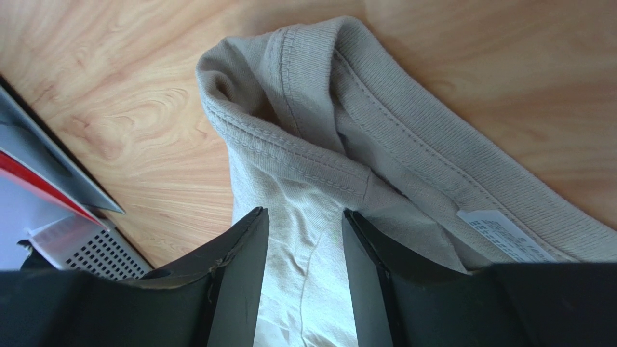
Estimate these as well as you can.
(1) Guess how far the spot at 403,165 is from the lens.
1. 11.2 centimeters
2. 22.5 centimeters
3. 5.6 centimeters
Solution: 1
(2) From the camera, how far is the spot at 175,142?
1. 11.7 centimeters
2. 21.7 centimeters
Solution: 2
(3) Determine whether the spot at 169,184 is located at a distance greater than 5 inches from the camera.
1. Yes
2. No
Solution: 1
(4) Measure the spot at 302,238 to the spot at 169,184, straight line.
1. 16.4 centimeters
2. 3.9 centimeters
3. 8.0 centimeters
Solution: 1
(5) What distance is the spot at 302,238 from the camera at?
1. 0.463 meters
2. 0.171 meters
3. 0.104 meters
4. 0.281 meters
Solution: 2
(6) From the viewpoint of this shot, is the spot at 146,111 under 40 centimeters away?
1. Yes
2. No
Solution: 1
